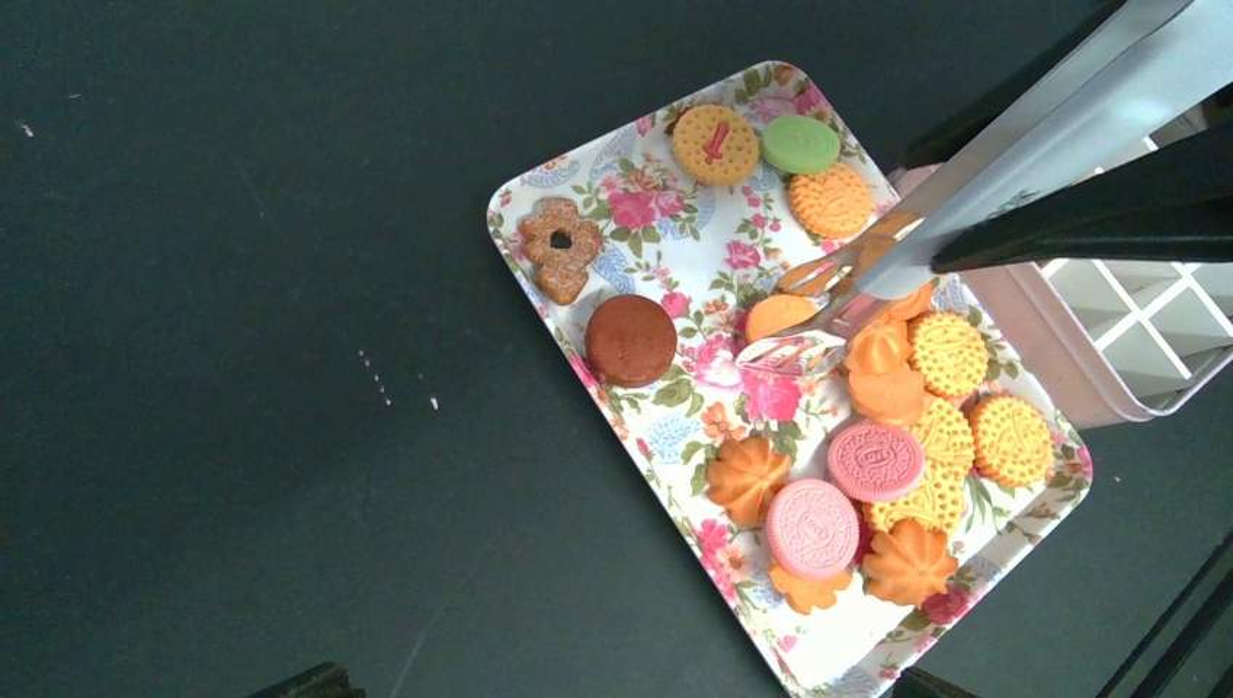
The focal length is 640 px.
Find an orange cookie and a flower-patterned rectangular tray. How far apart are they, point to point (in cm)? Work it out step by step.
Orange cookie: pixel (717, 151), depth: about 34.0 cm
Flower-patterned rectangular tray: pixel (704, 243), depth: about 33.9 cm
Gap in the image plane: about 5.0 cm
Depth gap = 34.0 - 33.9 = 0.1 cm
Straight-line distance = sqrt(gap in the image plane^2 + depth gap^2) = sqrt(5.0^2 + 0.1^2) = 5.0 cm
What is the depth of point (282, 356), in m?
0.286
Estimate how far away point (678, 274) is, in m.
0.331
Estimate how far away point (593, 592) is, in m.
0.285
